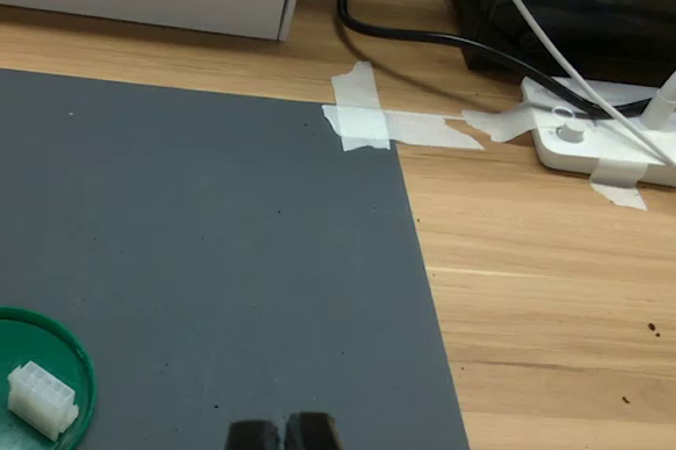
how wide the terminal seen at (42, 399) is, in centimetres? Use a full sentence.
The physical width of the terminal seen at (42, 399) comes out to 2.0 centimetres.
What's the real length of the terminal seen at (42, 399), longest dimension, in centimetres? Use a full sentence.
The object referred to as the terminal seen at (42, 399) is roughly 3.1 centimetres long.
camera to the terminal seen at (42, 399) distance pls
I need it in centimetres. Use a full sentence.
Relative to the camera, the terminal seen at (42, 399) sits at a depth of 32.1 centimetres.
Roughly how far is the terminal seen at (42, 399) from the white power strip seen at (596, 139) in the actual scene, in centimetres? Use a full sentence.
The distance of the terminal seen at (42, 399) from the white power strip seen at (596, 139) is about 36.7 centimetres.
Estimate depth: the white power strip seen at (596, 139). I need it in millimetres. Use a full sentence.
Along the camera's viewing axis, the white power strip seen at (596, 139) is 505 millimetres out.
